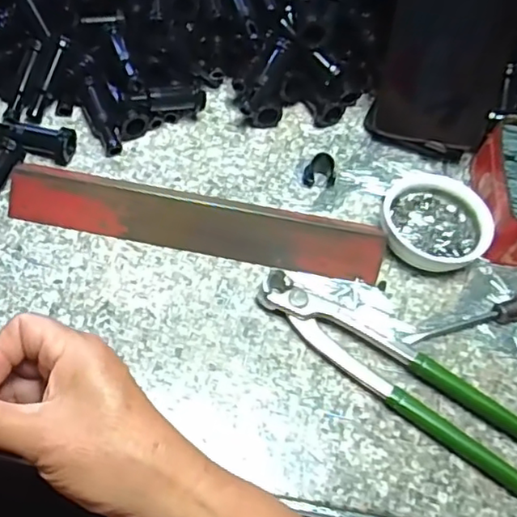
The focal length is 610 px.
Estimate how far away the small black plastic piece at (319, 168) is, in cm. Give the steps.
Endpoints: (326, 152), (326, 186)
True size ≈ 2.5 cm
Size in the image = 186 - 152 = 34 px
Distance from the camera = focal length × true size / size in the image = 610 × 2.5 / 34 = 44.9 cm
